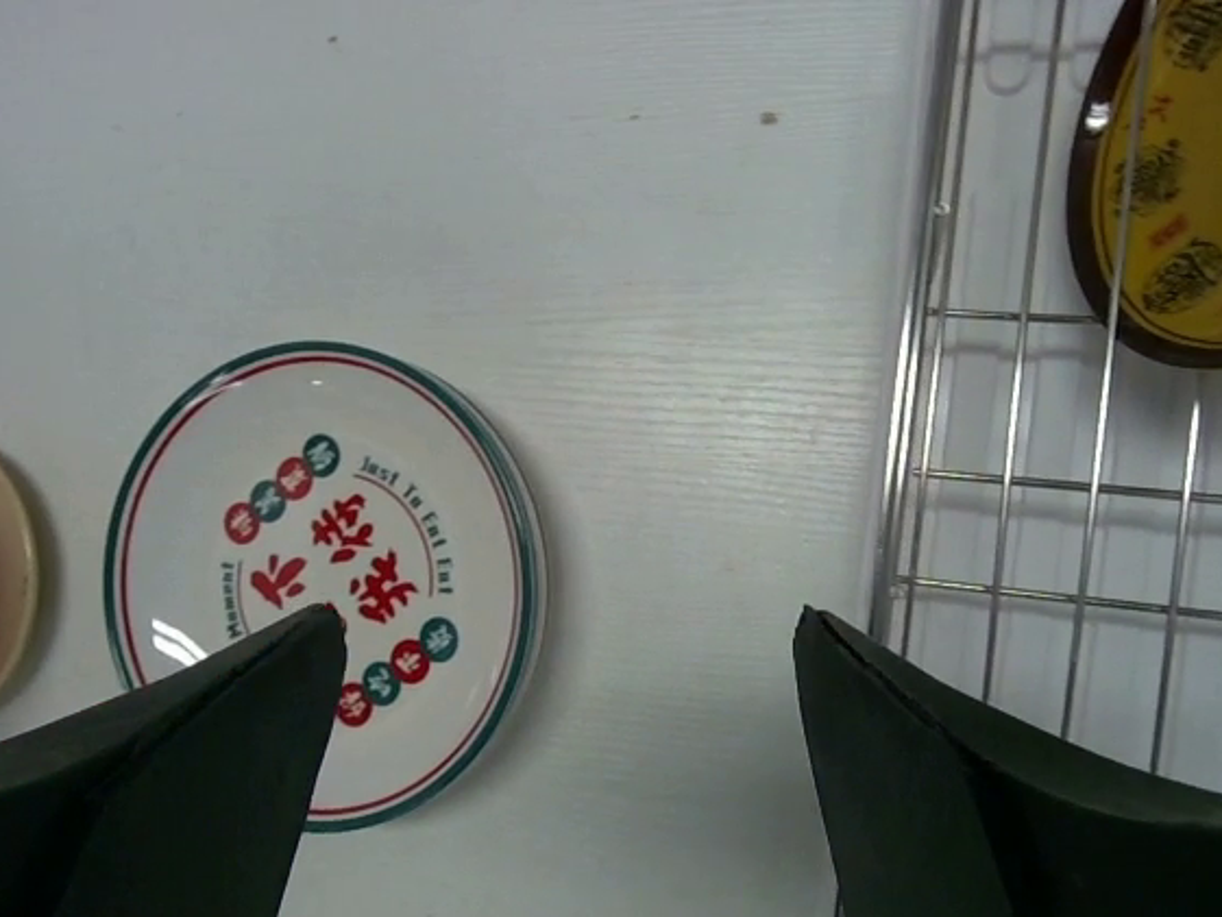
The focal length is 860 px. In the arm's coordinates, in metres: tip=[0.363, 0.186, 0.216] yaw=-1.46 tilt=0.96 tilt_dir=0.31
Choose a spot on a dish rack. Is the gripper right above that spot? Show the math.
Dish rack: at (1085, 567)
Spot straight below the gripper: (727, 599)
Gap right in the picture: about 0.125 m
Gap up in the picture: about 0.013 m
Picture right, in the arm's axes = (cos(yaw), sin(yaw)) = (cos(-1.46), sin(-1.46)) = (0.111, -0.994)
Picture up, in the arm's axes = (-sin(yaw), cos(yaw)) = (0.994, 0.111)
Move = gap right * picture right + gap up * picture up = 0.125 * (0.111, -0.994) + 0.013 * (0.994, 0.111) = (0.027, -0.123) m
New position = tip + move = (0.363, 0.186) + (0.027, -0.123) = (0.390, 0.063) m
Length of the move = sqrt(0.027^2 + (-0.123)^2) = 0.126 m
Lined up (within 0.02 m)? 0.126 >= 0.02, so no
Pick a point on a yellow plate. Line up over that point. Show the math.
Yellow plate: at (1210, 273)
Spot straight below the gripper: (727, 599)
Gap right in the picture: about 0.148 m
Gap up in the picture: about 0.097 m
Picture right, in the arm's axes = (cos(yaw), sin(yaw)) = (cos(-1.46), sin(-1.46)) = (0.111, -0.994)
Picture up, in the arm's axes = (-sin(yaw), cos(yaw)) = (0.994, 0.111)
Move = gap right * picture right + gap up * picture up = 0.148 * (0.111, -0.994) + 0.097 * (0.994, 0.111) = (0.113, -0.136) m
New position = tip + move = (0.363, 0.186) + (0.113, -0.136) = (0.476, 0.050) m
Length of the move = sqrt(0.113^2 + (-0.136)^2) = 0.177 m
Already lined up (within 0.02 m)? 0.177 >= 0.02, so no
